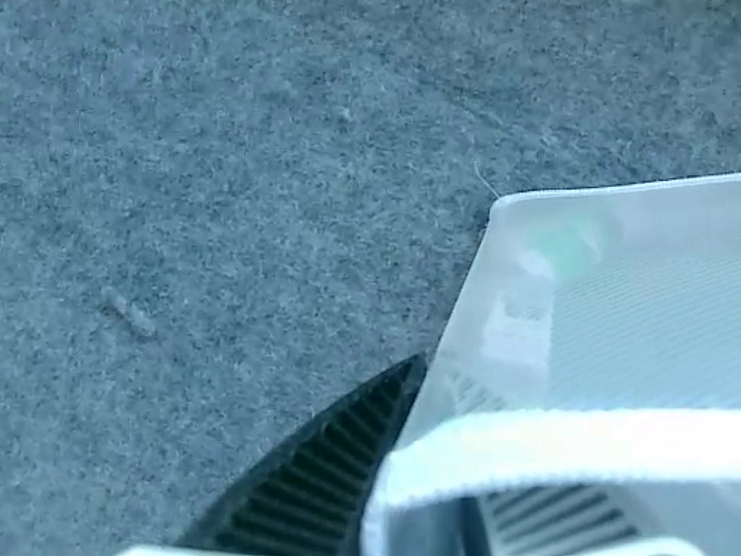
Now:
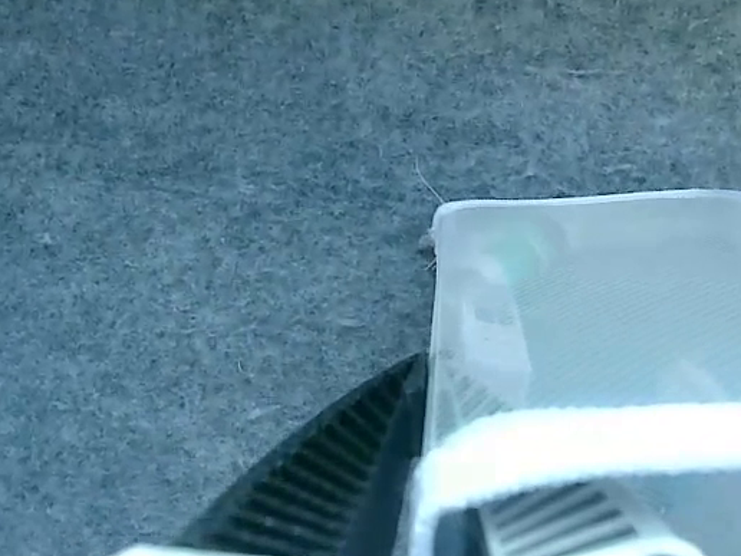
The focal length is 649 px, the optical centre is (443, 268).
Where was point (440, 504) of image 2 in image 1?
moved
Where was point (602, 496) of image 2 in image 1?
on the gripper
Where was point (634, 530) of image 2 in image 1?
on the gripper
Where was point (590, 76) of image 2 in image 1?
out of view
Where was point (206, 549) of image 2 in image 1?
on the gripper
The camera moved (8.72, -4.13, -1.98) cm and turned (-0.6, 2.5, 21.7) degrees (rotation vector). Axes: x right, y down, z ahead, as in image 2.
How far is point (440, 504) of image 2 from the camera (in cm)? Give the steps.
Match in image 1: it moved, so can't triangulate
Depth by eye ≈ 9.4 cm
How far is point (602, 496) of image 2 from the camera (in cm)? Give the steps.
Match in image 1: it moves with the camera, so can't triangulate
Depth by eye ≈ 9.1 cm
